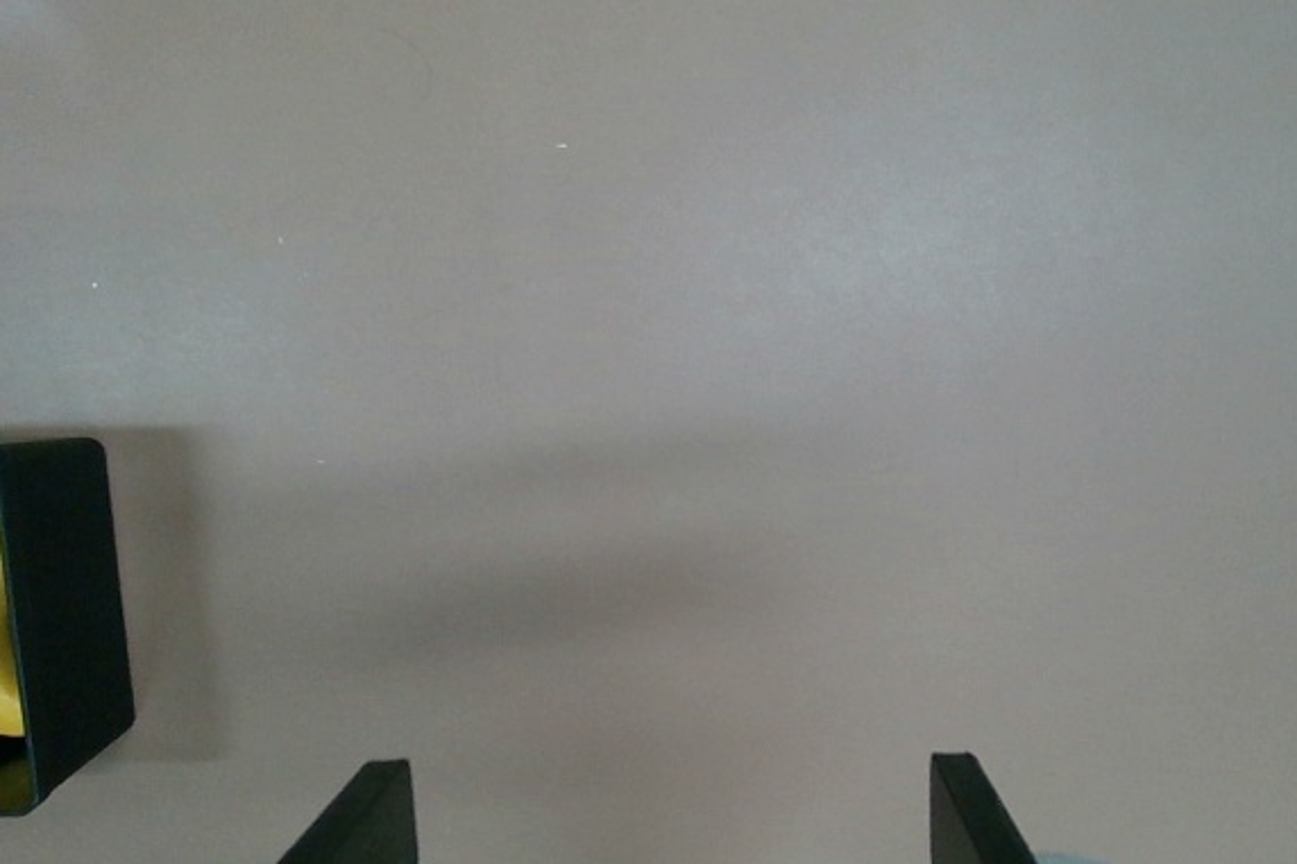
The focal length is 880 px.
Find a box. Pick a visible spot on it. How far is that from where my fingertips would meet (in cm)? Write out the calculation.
Where the fingertips would meet: pixel (673, 772), depth ≈ 16.4 cm
Box: pixel (60, 597), depth ≈ 58.3 cm
Ahead = object depth - fingertip depth = 58.3 - 16.4 = 41.9 cm
Right of the fingertips ≈ -44.0 cm
Down from the fingertips ≈ 3.7 cm
Total distance = sqrt(ahead^2 + right^2 + down^2) = sqrt(41.9^2 + (-44.0)^2 + 3.7^2) = 60.9 cm
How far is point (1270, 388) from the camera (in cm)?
58.8
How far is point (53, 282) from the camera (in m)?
0.613
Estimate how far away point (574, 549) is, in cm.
62.5
